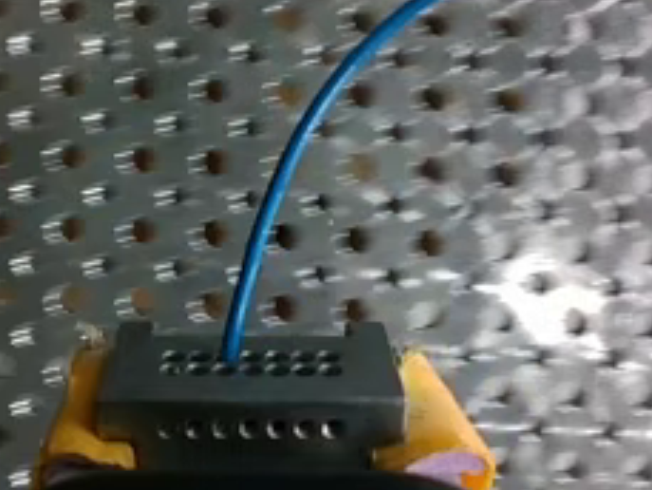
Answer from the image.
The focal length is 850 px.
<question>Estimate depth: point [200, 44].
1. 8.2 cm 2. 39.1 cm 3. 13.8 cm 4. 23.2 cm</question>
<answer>4</answer>
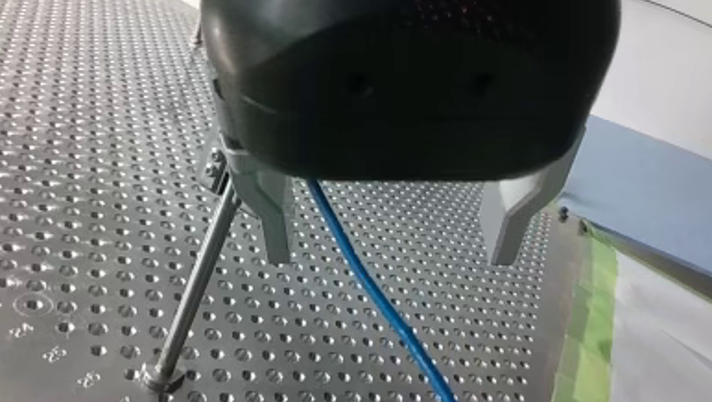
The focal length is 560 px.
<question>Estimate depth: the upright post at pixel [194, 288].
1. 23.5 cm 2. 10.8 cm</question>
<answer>1</answer>
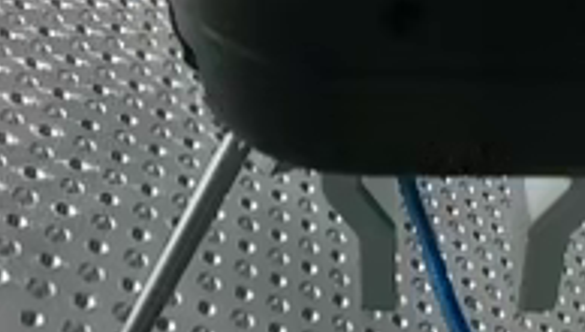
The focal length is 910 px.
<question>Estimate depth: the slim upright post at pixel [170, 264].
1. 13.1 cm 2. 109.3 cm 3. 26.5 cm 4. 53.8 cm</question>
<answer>3</answer>
